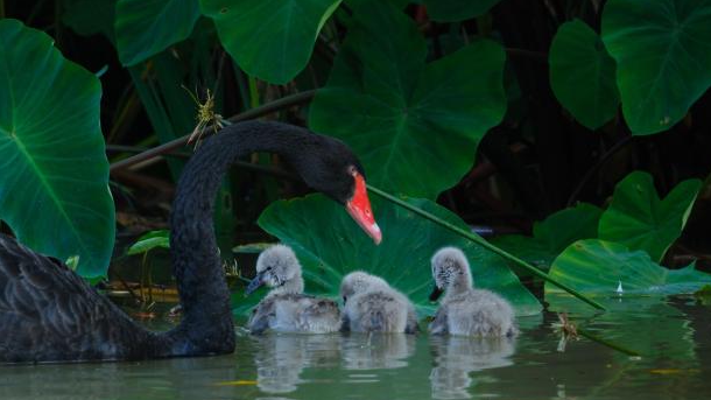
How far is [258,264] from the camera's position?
10.9m

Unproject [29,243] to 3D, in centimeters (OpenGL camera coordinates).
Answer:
(-95, -13, -1010)

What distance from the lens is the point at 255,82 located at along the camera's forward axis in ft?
47.2

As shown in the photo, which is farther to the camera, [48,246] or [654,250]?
[654,250]

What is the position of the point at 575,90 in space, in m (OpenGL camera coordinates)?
(0.80, 0.40, -12.65)

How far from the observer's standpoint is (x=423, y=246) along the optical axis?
1127cm

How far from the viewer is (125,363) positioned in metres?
8.92

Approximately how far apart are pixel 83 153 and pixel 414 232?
150cm

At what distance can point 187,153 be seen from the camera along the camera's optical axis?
13.4 metres

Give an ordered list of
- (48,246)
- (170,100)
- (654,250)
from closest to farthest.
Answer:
(48,246) → (654,250) → (170,100)

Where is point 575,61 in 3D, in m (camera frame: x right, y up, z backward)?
(0.81, 0.51, -12.71)

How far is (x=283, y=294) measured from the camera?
1042cm

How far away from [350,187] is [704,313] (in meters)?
1.36

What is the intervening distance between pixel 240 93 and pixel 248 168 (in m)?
2.11

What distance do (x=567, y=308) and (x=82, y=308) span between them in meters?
2.53

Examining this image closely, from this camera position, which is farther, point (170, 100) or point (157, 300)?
point (170, 100)

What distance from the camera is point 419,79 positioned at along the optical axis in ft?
40.5

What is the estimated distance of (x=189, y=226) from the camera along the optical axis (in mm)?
9350

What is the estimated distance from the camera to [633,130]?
1168cm

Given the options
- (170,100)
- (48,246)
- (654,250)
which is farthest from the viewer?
(170,100)

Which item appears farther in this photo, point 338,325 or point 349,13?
point 349,13

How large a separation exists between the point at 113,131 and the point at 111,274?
418cm

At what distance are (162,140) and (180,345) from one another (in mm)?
4886
